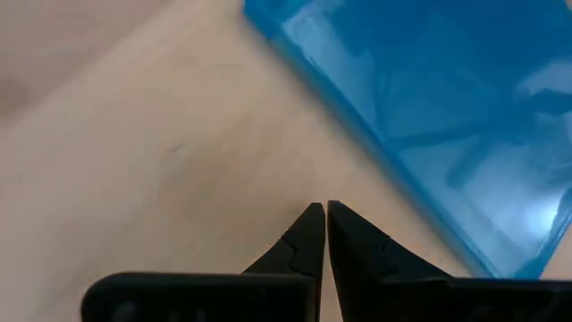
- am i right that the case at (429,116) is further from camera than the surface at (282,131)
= yes
